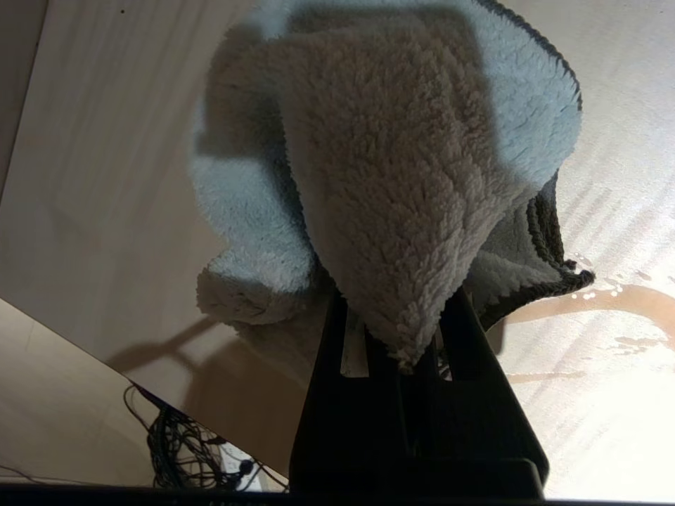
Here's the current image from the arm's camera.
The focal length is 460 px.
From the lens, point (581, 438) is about 193 millimeters away.
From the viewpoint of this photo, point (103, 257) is 237 millimeters away.
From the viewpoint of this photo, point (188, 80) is 207 millimeters away.
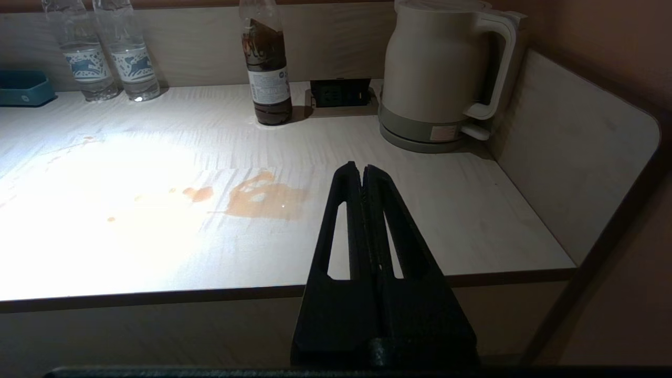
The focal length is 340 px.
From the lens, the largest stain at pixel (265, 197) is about 421 millimeters away.
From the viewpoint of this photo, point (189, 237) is 370 millimeters away.
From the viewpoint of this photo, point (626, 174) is 280 millimeters away.
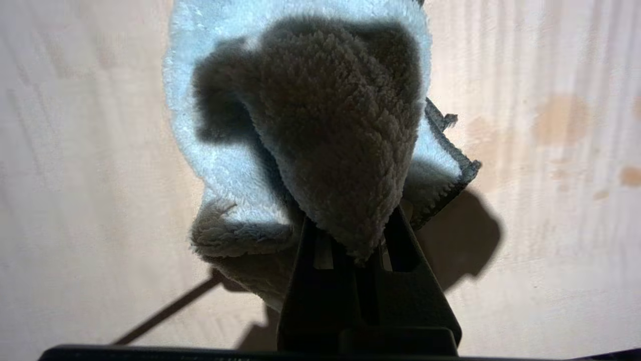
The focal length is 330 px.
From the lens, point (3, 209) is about 150 millimeters away.
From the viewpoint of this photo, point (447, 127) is 149 millimeters away.
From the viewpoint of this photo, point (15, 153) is 143 millimeters away.
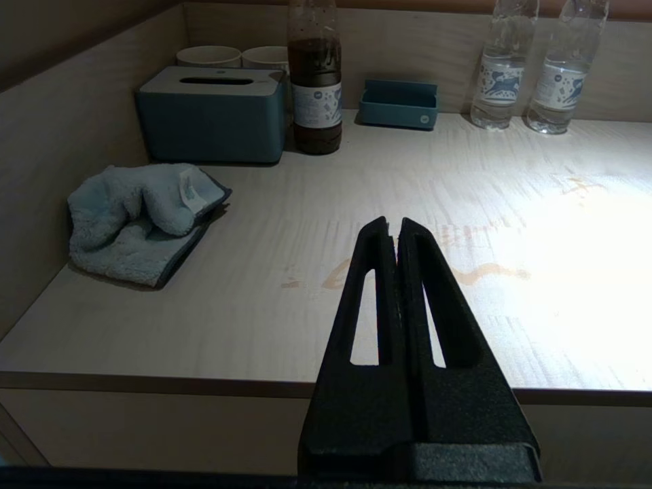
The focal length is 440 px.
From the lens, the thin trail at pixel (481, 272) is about 396 millimeters away.
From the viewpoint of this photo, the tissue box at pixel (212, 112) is 511 millimeters away.
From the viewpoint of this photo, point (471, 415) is 71 millimeters away.
